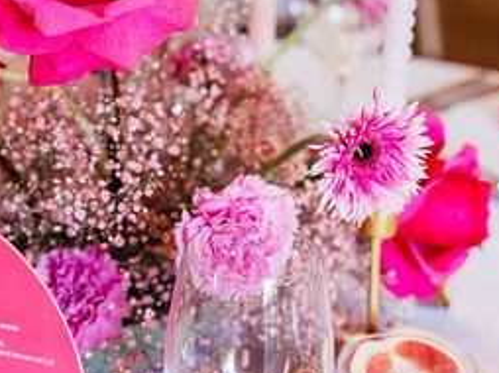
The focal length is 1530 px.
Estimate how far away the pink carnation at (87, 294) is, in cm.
105.4
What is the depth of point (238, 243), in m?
0.910
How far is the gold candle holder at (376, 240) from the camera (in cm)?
111.4
